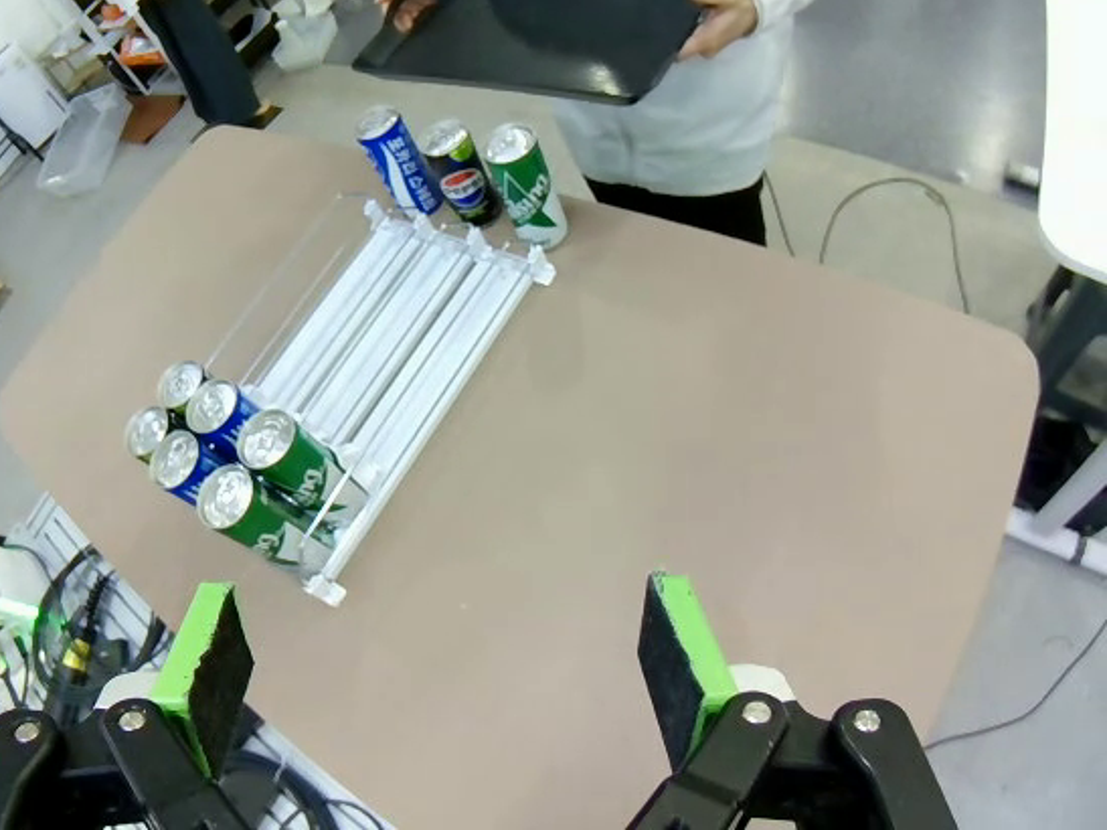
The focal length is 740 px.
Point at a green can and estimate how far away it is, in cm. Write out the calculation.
Position in the image: (278, 450)
Edges: (281, 490), (321, 444)
Apparent size = sqrt((321 - 281)**2 + (490 - 444)**2) = 61 px
Real size ~ 4.8 cm
Depth = focal length * real size / apparent size = 740 * 4.8 / 61 = 58.2 cm
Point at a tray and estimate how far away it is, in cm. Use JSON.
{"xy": [569, 21], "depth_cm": 67.4}
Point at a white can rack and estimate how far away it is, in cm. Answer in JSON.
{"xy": [385, 304], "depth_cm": 76.8}
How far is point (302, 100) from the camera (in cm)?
277.1
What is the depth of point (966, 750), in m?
1.01
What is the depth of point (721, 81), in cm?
79.1
